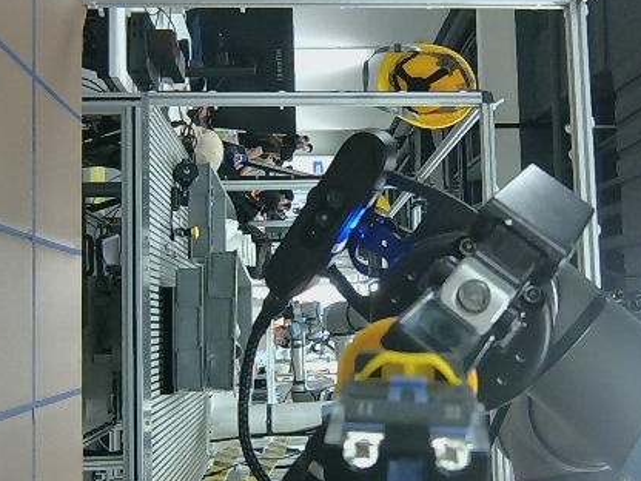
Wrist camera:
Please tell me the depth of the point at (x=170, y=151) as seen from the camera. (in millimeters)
2189 mm
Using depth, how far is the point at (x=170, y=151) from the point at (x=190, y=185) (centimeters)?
26.6 cm
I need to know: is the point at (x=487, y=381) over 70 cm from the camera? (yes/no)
no
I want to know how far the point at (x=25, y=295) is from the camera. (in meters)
0.999 m
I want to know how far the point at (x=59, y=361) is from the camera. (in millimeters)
1129 mm
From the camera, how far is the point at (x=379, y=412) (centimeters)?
20.4 cm
